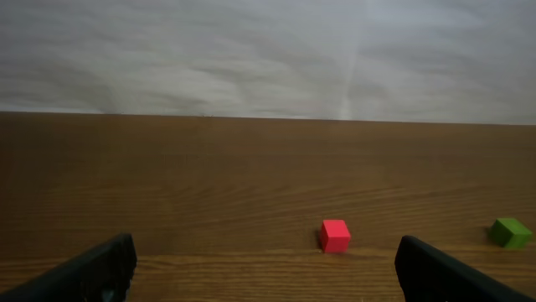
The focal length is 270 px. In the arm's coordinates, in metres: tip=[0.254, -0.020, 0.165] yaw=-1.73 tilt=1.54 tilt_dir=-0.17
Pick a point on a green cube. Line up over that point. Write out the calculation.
Green cube: pixel (511, 235)
Going straight down, the gripper lands: below the picture
Error right in the picture ≈ 0.305 m
Error up in the picture ≈ 0.192 m
Picture right, in the arm's axes = (cos(yaw), sin(yaw)) = (cos(-1.73), sin(-1.73)) = (-0.159, -0.987)
Picture up, in the arm's axes = (-sin(yaw), cos(yaw)) = (0.987, -0.159)
Move = error right × picture right + error up × picture up = 0.305 × (-0.159, -0.987) + 0.192 × (0.987, -0.159) = (0.141, -0.332) m
New position = tip + move = (0.254, -0.020) + (0.141, -0.332) = (0.395, -0.352) m
Length of the move = √(0.141² + (-0.332)²) = 0.361 m
Lined up before moving (within 0.02 m)? 0.361 ≥ 0.02, so no
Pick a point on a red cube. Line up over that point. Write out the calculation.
Red cube: pixel (333, 231)
Going straight down, the gripper lands: below the picture
Error right in the picture ≈ 0.082 m
Error up in the picture ≈ 0.164 m
Picture right, in the arm's axes = (cos(yaw), sin(yaw)) = (cos(-1.73), sin(-1.73)) = (-0.159, -0.987)
Picture up, in the arm's axes = (-sin(yaw), cos(yaw)) = (0.987, -0.159)
Move = error right × picture right + error up × picture up = 0.082 × (-0.159, -0.987) + 0.164 × (0.987, -0.159) = (0.149, -0.107) m
New position = tip + move = (0.254, -0.020) + (0.149, -0.107) = (0.403, -0.127) m
Length of the move = √(0.149² + (-0.107)²) = 0.183 m
Lined up before moving (within 0.02 m)? 0.183 ≥ 0.02, so no
